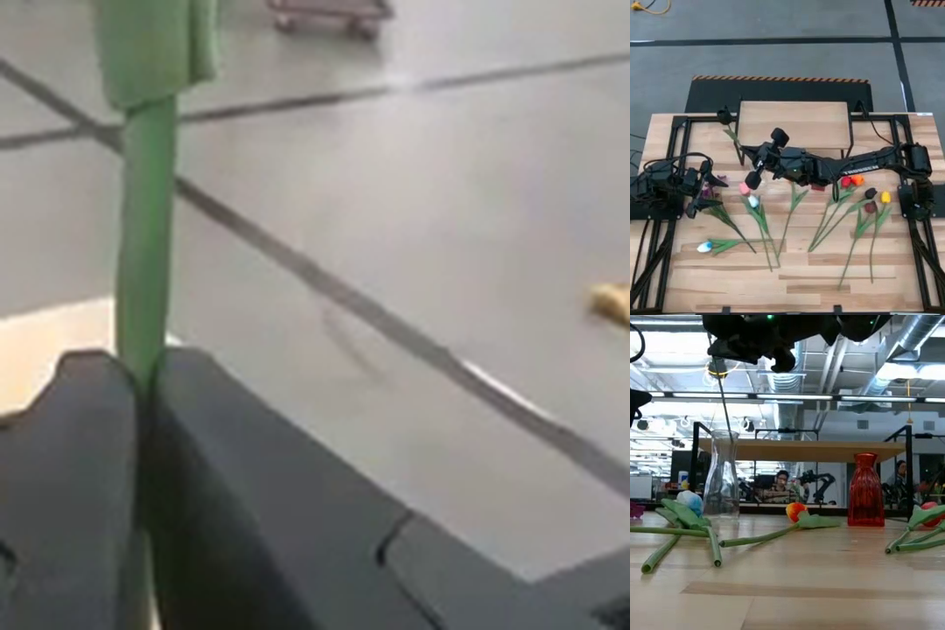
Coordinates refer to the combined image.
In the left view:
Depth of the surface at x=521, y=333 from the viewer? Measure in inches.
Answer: approx. 106 in
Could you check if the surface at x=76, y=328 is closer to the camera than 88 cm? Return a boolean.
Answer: true
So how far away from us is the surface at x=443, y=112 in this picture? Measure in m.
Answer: approx. 3.76 m
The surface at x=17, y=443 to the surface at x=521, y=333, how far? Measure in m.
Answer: approx. 2.64 m
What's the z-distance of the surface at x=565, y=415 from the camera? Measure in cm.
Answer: approx. 244 cm
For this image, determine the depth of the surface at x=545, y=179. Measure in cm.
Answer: approx. 342 cm
